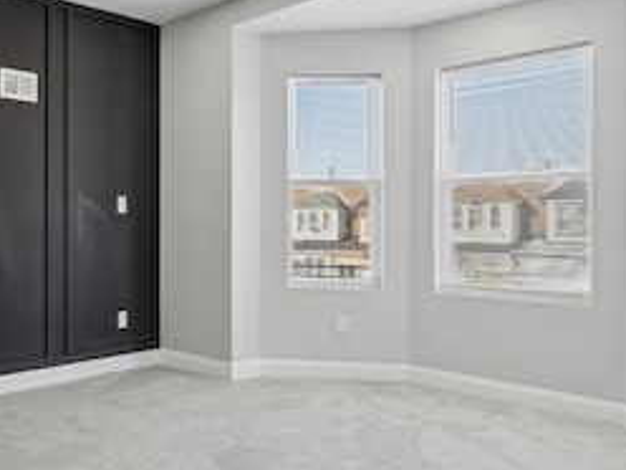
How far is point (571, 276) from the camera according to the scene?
16.7 feet

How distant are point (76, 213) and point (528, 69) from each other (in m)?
3.32

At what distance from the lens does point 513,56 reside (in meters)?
5.23

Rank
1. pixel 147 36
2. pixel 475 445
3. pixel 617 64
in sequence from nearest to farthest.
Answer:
pixel 475 445 → pixel 617 64 → pixel 147 36

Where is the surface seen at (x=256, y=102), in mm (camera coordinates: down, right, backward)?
(-1049, -496, -5541)

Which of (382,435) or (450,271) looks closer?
(382,435)

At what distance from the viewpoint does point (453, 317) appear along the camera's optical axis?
5.43 m

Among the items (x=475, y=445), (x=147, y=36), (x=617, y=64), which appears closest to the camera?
(x=475, y=445)

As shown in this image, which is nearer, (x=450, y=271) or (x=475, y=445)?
(x=475, y=445)

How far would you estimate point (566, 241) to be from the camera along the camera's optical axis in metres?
5.09

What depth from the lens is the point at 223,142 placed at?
540 cm

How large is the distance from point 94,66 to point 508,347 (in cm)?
364

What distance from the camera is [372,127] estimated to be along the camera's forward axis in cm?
567

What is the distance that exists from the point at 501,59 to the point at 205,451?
3.38 metres

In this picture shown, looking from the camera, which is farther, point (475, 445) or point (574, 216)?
point (574, 216)

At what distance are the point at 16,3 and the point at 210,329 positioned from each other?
288 cm

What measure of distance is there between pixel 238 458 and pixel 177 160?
2873 millimetres

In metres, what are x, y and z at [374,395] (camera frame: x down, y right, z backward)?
(1.11, 0.36, -5.06)

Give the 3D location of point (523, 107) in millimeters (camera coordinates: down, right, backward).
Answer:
(-862, 1319, -5263)

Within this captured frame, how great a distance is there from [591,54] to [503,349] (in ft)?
6.47

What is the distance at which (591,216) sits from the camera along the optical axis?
16.3 ft

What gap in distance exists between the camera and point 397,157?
18.4ft

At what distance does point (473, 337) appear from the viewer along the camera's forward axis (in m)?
5.34
